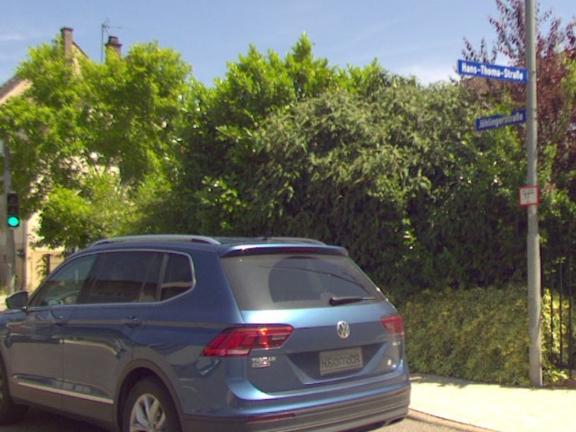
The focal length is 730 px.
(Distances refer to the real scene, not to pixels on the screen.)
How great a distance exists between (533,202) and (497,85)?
7.44 feet

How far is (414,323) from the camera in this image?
4.22m

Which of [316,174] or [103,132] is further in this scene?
[103,132]

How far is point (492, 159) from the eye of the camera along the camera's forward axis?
877cm

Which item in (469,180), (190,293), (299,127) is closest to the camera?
(190,293)

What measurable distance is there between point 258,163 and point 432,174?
327 cm

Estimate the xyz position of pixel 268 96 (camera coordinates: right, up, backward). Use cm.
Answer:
(-26, 183, -1173)

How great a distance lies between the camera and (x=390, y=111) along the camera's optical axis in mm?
10693

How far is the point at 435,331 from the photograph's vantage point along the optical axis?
4.32 m

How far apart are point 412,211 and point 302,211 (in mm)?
1767

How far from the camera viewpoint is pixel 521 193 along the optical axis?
774 centimetres

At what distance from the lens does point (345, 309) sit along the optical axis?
412 centimetres

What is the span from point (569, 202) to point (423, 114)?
2519mm

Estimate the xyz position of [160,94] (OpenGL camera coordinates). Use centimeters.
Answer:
(-330, 313, -2007)

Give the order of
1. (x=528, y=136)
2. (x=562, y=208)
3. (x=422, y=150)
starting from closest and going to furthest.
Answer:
(x=562, y=208), (x=422, y=150), (x=528, y=136)

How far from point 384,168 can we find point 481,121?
1.37 metres

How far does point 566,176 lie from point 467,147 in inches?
54.2

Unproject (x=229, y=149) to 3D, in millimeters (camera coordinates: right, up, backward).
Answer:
(-916, 1047, -12218)

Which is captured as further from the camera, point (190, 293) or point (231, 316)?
point (190, 293)

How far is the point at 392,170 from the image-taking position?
9016 millimetres

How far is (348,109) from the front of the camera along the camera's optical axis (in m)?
10.4

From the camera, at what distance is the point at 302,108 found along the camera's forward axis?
36.0 ft
